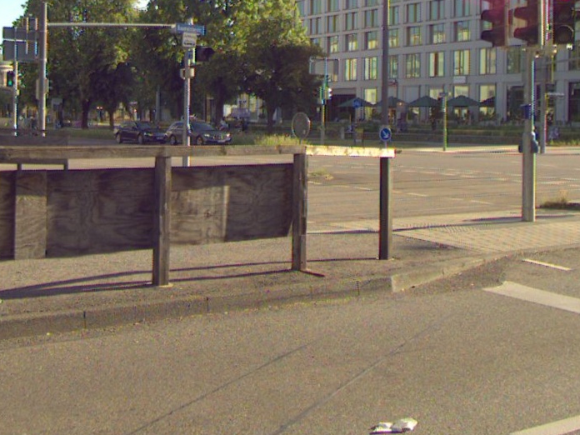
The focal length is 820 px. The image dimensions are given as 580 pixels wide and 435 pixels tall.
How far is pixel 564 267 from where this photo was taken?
28.3ft

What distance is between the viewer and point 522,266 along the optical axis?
28.3 ft

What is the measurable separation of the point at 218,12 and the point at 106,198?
189ft

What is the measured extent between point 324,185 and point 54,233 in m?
11.6

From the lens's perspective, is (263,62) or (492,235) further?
(263,62)

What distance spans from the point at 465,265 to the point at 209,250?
2.48 metres

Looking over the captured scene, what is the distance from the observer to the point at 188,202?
670cm

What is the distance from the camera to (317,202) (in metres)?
13.7

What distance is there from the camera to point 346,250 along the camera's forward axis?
8.39m

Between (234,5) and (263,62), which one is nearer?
(263,62)

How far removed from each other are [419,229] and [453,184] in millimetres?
7641

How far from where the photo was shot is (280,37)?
57.7 meters

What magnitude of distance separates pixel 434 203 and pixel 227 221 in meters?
7.56

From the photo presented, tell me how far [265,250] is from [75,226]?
2.54 m

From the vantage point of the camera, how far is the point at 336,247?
857 cm

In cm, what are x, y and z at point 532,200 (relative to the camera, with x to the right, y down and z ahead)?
(394, -32, 1460)

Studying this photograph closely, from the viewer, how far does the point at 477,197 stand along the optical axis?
15.4m

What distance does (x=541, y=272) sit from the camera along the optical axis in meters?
8.34

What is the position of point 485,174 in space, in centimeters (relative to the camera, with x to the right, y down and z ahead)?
(461, -105, 2092)

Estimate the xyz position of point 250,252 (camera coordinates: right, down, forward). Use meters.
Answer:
(-0.41, 0.32, 8.13)

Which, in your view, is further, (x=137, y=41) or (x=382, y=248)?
(x=137, y=41)

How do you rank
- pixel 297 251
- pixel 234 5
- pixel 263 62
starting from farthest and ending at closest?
pixel 234 5 > pixel 263 62 > pixel 297 251

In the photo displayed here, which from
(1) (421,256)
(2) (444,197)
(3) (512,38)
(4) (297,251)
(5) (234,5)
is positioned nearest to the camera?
(4) (297,251)
